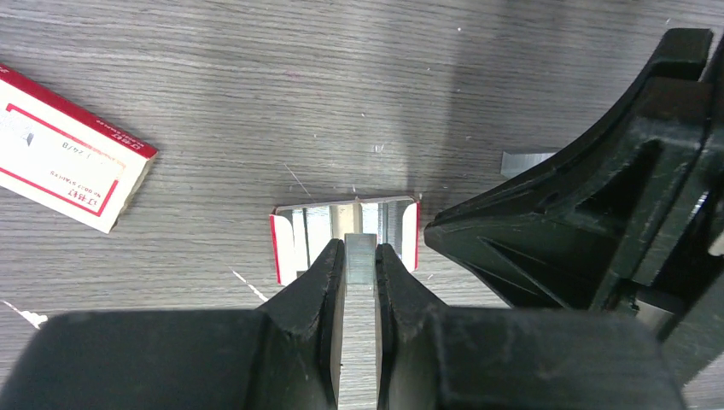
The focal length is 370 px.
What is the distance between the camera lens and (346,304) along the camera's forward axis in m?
0.21

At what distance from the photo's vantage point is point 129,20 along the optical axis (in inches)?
5.48

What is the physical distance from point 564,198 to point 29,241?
0.21 metres

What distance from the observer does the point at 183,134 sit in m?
0.16

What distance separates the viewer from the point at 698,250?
88 millimetres

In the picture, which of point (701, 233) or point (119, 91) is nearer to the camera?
point (701, 233)

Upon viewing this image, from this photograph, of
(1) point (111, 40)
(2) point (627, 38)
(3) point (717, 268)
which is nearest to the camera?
(3) point (717, 268)

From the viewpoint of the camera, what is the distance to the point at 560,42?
0.17 meters

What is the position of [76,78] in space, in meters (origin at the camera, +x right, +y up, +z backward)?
(-0.112, 0.051, -0.143)

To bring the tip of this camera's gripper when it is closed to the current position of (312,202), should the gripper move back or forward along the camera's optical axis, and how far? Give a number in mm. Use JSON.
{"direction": "forward", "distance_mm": 30}

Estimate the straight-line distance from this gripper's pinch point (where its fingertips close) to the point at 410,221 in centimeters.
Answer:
4.2

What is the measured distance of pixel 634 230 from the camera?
0.09 meters

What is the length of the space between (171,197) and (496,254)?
0.14 m

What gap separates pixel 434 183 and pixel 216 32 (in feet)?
0.39

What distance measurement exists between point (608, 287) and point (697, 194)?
39 millimetres

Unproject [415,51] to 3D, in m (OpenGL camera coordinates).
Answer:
(0.024, 0.069, -0.162)

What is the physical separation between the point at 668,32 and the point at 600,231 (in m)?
0.06

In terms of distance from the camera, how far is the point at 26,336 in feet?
0.59

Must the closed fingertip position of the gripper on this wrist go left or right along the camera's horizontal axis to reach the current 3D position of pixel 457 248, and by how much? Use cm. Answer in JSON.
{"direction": "right", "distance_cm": 4.6}

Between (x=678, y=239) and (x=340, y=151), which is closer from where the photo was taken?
(x=678, y=239)

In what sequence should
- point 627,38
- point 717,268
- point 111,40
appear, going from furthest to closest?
point 627,38, point 111,40, point 717,268

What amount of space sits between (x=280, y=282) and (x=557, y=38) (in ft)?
0.58

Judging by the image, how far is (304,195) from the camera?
178mm

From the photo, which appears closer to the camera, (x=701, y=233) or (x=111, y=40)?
(x=701, y=233)

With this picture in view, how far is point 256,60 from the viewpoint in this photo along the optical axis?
0.15 metres

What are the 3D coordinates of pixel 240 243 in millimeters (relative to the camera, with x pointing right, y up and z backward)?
(-60, -17, -181)

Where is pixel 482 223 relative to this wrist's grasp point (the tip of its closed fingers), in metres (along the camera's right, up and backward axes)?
(0.049, 0.012, 0.006)
